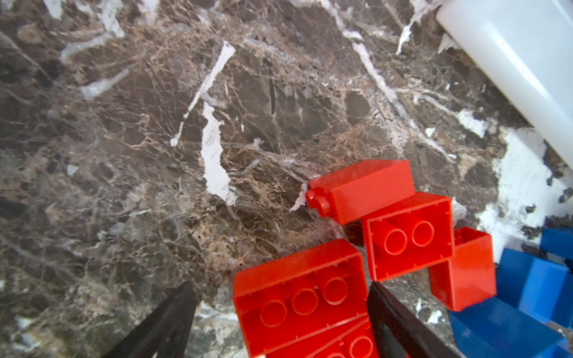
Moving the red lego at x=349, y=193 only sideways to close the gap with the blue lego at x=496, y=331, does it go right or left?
right
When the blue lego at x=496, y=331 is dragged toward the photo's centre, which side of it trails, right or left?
right
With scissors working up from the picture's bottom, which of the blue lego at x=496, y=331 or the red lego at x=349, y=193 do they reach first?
the blue lego
